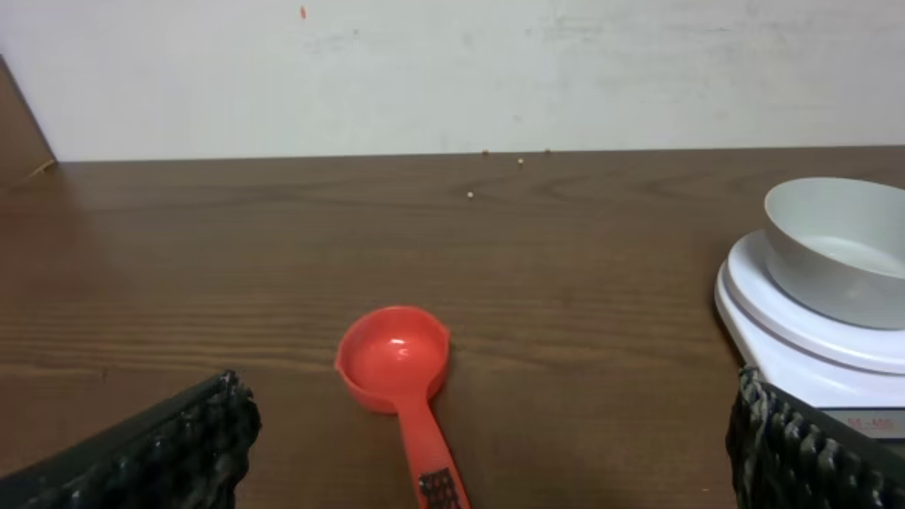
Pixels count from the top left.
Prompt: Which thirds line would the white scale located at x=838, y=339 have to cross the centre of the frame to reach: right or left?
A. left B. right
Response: A

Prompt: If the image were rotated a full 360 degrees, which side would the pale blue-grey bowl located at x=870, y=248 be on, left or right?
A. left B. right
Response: B

